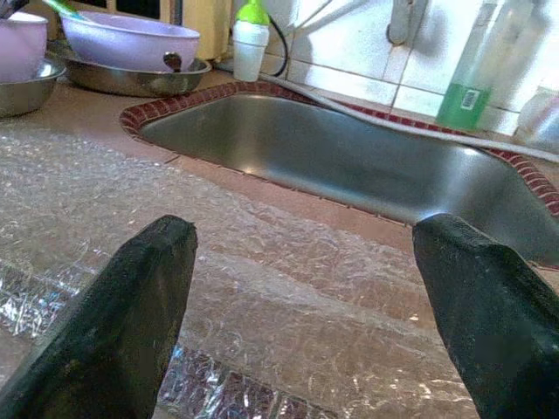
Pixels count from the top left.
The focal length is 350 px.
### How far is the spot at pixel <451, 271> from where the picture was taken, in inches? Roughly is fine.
It's about 3 in away.

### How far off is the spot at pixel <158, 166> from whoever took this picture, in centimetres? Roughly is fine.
The spot at pixel <158, 166> sits about 24 cm away.

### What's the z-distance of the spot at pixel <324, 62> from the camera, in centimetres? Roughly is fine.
I'd say 59 cm.

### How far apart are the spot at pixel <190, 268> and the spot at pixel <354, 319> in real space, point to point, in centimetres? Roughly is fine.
roughly 8 cm

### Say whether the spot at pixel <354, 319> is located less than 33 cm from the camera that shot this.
Yes

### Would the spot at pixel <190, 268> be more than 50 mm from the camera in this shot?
Yes

